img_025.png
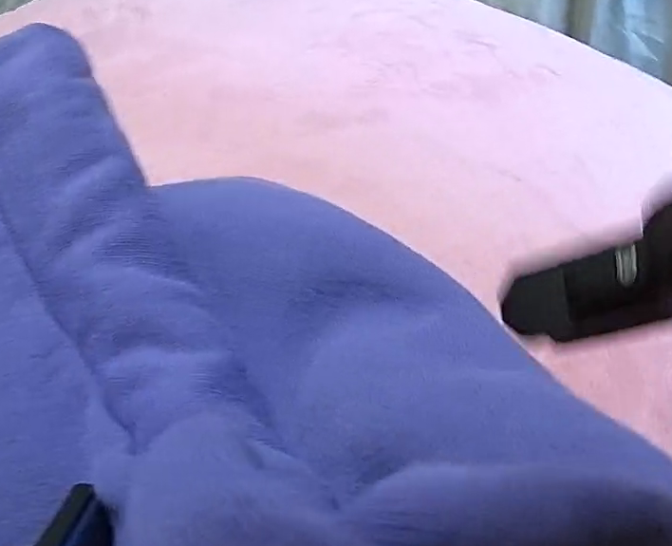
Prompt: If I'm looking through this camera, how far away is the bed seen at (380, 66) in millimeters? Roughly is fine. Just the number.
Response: 464

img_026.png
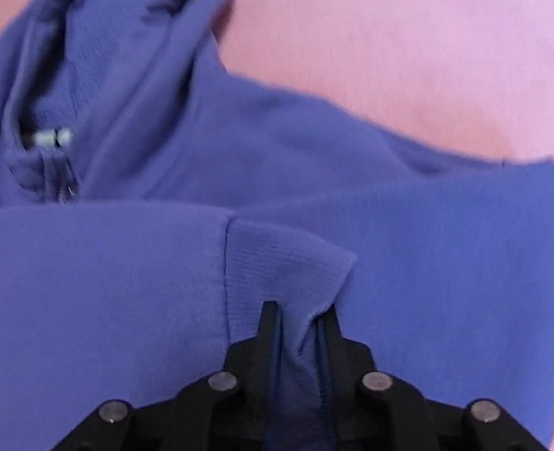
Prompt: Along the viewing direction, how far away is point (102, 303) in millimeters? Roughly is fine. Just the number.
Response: 137

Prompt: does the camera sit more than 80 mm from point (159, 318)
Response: yes

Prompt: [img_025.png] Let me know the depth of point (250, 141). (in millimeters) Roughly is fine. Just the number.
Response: 392

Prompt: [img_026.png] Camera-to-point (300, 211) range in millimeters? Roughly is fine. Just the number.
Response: 142

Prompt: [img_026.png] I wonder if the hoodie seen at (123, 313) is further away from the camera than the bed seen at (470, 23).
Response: no

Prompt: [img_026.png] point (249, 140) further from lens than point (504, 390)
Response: yes

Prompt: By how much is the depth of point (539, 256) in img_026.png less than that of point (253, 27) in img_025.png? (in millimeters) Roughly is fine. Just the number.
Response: 468

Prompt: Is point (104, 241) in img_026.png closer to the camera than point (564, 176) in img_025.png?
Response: yes

